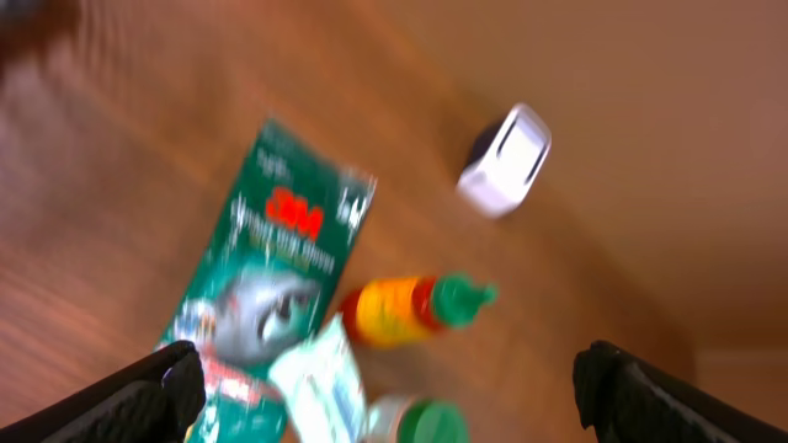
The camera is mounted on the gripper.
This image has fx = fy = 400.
Q: How much should the claw move across and up or down to aim at the green round lid located at column 434, row 422? Reply in plain English.
A: Needs 1.3 inches to the right and 9.1 inches down to point at the green round lid located at column 434, row 422.
Q: Tell me how much farther the gripper must advance to line up with the bottle located at column 398, row 311. Tell me briefly.
A: The bottle located at column 398, row 311 is 7.6 inches ahead.
Q: How far does the arm still need to advance before the fingertips are even with the green round lid located at column 434, row 422? Tell me briefly.
A: Approx. 6.3 inches.
